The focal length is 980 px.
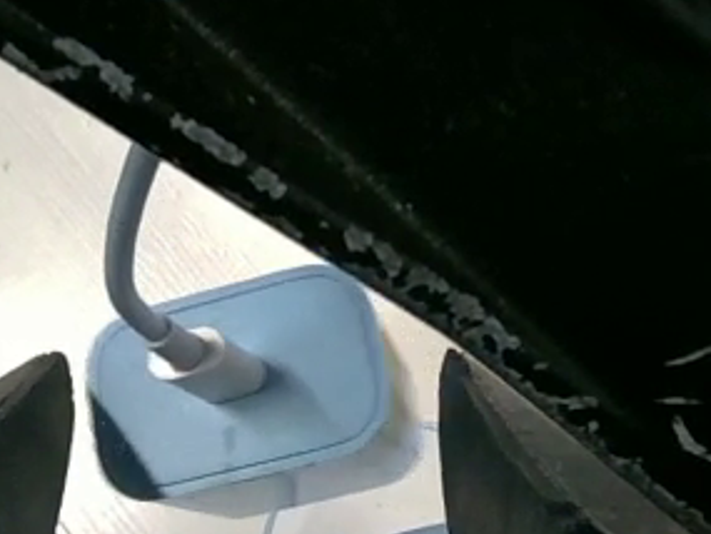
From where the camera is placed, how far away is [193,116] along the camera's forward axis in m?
0.056

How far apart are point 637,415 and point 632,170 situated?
0.017m

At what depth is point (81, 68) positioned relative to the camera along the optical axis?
0.054 m

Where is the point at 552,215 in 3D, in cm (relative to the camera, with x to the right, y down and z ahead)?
(1.2, -0.3, 6.1)

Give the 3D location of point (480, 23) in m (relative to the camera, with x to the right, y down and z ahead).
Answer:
(0.007, -0.014, 0.055)

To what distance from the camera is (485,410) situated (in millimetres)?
122

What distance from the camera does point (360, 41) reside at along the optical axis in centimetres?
5.7

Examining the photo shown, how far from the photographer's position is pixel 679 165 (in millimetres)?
57

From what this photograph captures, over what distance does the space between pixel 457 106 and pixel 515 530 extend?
54 millimetres

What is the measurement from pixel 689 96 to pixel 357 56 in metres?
0.019

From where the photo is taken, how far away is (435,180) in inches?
2.40

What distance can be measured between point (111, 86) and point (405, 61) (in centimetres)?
1.7

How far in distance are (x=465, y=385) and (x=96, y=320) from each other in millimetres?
329

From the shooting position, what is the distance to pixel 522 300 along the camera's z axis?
2.51 inches

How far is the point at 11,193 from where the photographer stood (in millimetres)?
451

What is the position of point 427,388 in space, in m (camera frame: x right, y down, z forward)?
(0.030, 0.052, 0.425)

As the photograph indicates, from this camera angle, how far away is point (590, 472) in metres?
0.101
